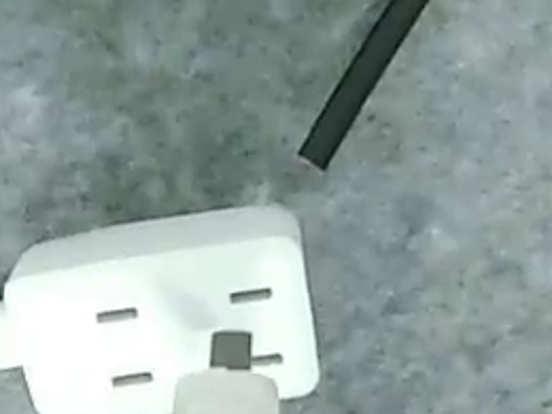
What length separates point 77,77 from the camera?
0.555ft

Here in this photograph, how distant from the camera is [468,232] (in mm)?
178

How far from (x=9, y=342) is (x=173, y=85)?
0.054 metres

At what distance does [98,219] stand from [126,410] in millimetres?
35

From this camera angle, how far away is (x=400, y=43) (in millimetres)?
165

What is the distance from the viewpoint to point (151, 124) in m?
0.172

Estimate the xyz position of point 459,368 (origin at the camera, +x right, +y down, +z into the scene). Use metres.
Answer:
(0.036, 0.032, 0.187)

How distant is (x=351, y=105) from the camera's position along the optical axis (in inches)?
6.56

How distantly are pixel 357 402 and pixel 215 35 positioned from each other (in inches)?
3.01

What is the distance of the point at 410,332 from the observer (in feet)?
0.605

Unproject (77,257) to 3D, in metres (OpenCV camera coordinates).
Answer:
(-0.034, 0.009, 0.166)

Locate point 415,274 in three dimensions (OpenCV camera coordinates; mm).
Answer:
(26, 13, 181)

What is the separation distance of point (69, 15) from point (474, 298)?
90 mm

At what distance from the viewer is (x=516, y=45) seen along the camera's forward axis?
0.168m

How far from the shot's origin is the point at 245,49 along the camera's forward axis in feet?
0.550

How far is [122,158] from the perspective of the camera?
0.569 ft

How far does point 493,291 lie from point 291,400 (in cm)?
4.5

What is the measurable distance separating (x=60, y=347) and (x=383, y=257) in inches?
2.40
